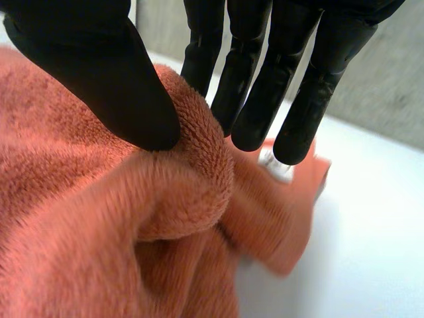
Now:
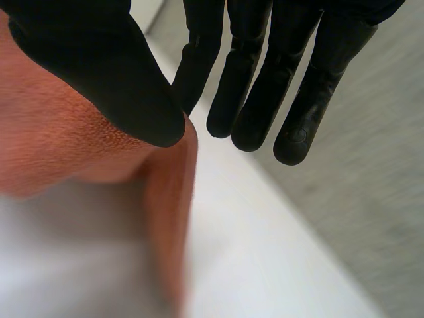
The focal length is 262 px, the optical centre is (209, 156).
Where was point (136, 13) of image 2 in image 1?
hidden
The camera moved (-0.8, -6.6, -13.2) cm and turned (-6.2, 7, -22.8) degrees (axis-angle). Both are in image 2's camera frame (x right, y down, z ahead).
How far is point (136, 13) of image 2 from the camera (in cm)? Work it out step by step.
Same point in image 1: hidden, so can't triangulate
Depth ≈ 83.5 cm
